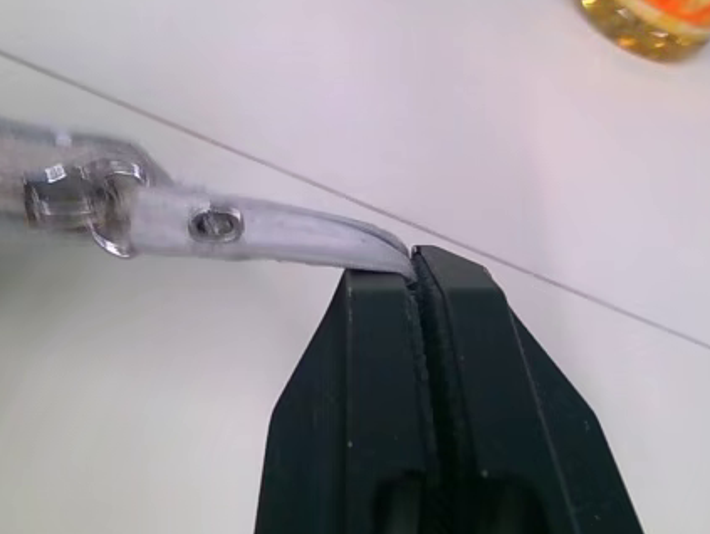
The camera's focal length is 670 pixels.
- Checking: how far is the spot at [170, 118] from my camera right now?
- It's about 27.7 centimeters away.
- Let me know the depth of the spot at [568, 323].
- Maybe 29.0 centimeters.
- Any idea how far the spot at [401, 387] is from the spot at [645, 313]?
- That's roughly 27.7 centimeters.
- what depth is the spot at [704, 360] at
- Around 30.6 centimeters.
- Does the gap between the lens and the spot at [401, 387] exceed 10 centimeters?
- No.
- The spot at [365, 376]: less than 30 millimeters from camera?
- No.
